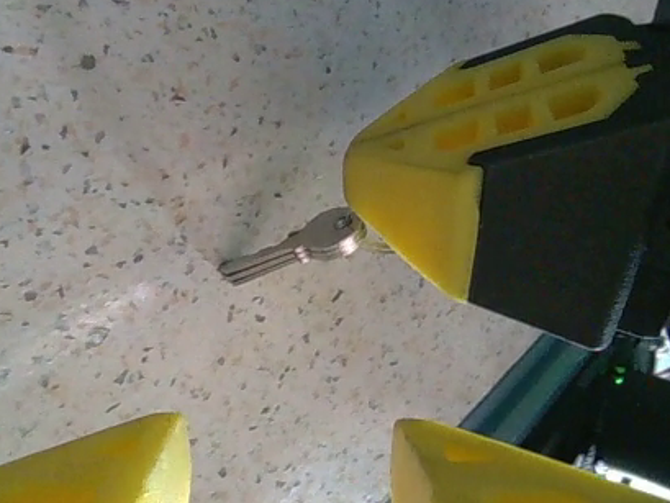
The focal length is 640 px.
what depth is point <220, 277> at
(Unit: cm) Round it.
It's roughly 17 cm from the lens.

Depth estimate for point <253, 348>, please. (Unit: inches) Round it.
7 in.

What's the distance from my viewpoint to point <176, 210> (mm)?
I'd say 156 mm.

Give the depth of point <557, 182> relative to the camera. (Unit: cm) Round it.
Somewhere near 12 cm.

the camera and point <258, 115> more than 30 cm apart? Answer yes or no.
No.

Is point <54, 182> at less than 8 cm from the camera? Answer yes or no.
No.

